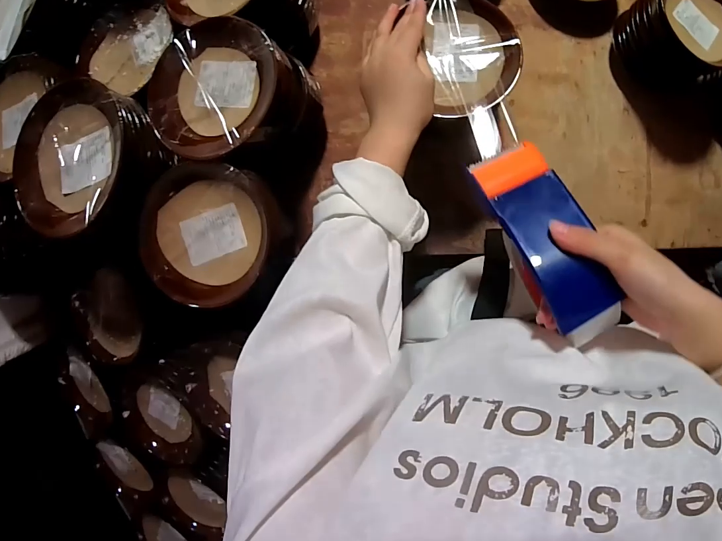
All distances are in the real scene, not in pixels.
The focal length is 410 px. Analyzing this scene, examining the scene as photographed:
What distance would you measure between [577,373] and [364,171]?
0.22 m

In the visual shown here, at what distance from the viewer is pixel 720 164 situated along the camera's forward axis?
0.48 m

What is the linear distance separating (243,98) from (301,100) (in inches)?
3.28

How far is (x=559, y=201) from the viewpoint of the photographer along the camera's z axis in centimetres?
26.4

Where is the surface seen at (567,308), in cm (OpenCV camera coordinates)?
(14.0, 2.8, 25.4)

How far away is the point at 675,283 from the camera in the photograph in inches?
8.04

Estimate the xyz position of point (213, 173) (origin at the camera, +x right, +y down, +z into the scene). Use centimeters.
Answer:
(-15.4, -9.3, 38.7)

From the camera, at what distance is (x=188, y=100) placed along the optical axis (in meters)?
0.38

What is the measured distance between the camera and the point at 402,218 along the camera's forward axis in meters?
0.33

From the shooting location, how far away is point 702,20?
0.31m

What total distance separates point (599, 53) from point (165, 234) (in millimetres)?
654

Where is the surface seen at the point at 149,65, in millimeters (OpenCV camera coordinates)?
(-274, -233, 401)

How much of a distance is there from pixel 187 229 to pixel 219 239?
0.04 m

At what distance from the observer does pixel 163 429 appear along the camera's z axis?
1.673 ft

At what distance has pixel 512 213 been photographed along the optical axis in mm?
274

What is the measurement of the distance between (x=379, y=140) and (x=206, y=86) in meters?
0.21

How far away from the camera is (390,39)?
34.8 centimetres
